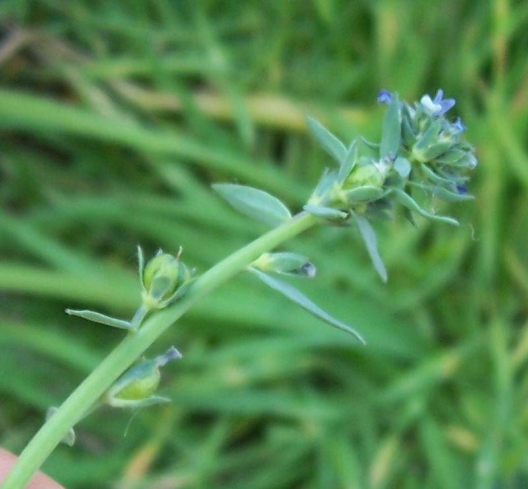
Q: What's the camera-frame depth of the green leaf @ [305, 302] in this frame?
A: The green leaf @ [305, 302] sits about 110 mm away.
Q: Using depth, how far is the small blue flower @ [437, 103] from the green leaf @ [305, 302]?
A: Just about 23 mm.
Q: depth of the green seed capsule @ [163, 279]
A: I'd say 107 mm.
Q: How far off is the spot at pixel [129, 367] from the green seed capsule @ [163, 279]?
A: Straight line: 10 mm.
